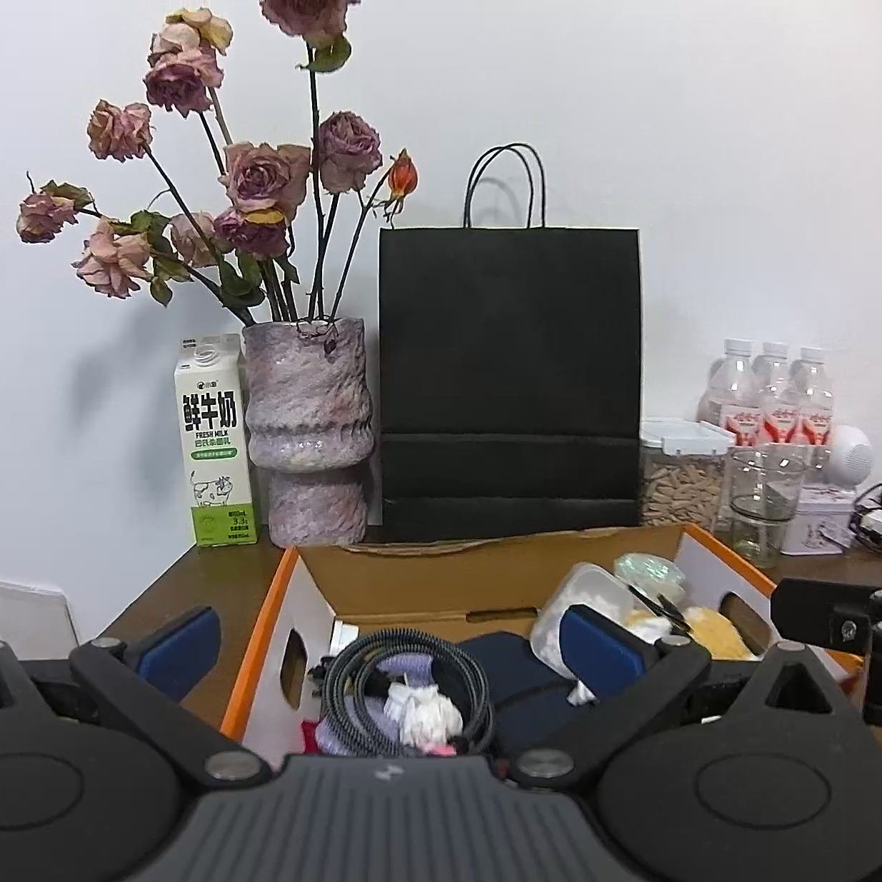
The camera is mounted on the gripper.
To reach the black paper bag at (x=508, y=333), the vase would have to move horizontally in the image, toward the right.
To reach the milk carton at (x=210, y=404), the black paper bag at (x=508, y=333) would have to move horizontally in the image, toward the left.
